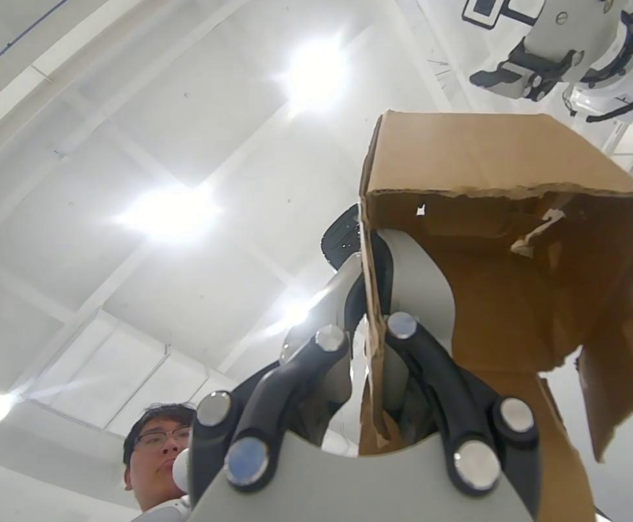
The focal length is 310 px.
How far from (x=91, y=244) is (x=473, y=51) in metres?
5.327

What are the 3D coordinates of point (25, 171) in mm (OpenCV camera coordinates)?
(-3192, -978, 3596)

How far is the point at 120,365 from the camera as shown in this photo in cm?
465.3

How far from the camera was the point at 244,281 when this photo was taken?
4474mm

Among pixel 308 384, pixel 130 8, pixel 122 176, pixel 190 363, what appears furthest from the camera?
pixel 190 363

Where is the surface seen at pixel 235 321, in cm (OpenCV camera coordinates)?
(-109.3, 87.3, 465.3)

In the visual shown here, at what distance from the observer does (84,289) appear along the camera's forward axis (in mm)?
4256

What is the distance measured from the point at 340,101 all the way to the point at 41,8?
3112 mm

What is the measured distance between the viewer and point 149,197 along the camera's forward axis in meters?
4.016

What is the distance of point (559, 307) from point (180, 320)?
4.938m

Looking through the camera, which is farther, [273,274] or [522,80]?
[273,274]

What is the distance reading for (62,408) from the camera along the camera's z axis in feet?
15.371

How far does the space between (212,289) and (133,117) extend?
229.1 centimetres

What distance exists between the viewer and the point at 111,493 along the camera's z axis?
15.221 ft

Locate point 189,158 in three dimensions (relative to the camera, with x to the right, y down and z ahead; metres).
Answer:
(-1.506, -1.244, 3.945)

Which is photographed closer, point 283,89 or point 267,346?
point 283,89

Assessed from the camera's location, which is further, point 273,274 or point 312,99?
point 273,274

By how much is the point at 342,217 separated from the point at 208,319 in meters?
4.387

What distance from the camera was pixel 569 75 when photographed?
0.215 m

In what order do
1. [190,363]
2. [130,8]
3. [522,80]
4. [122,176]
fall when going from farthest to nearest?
[190,363] → [122,176] → [130,8] → [522,80]

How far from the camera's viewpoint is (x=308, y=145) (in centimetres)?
395.8

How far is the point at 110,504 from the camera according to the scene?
457.4cm

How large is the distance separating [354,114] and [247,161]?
4.819ft
